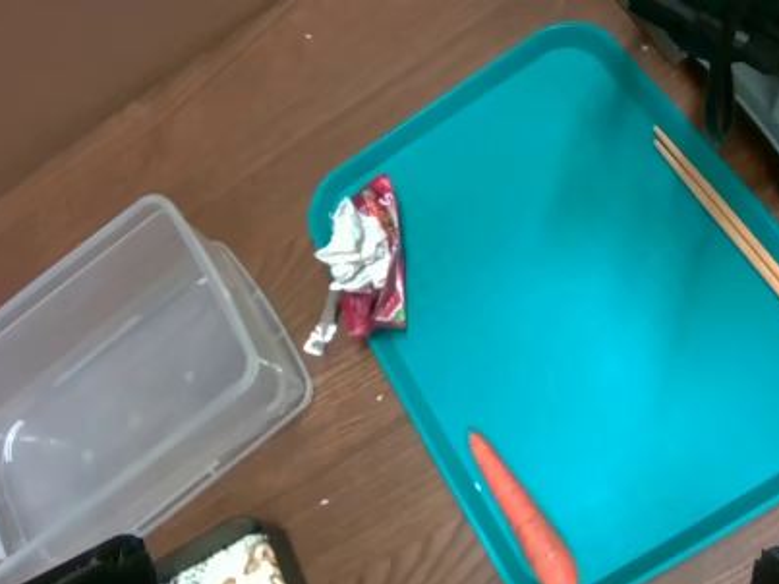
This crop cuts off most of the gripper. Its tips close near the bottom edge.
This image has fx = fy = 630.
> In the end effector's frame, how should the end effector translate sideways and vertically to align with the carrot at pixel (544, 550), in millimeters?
To line the gripper up with the carrot at pixel (544, 550) in its own frame, it should move 60 mm right and 236 mm down.
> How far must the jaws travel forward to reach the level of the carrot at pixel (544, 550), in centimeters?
The forward distance from the fingertips along the tool axis to the carrot at pixel (544, 550) is 25.1 cm.
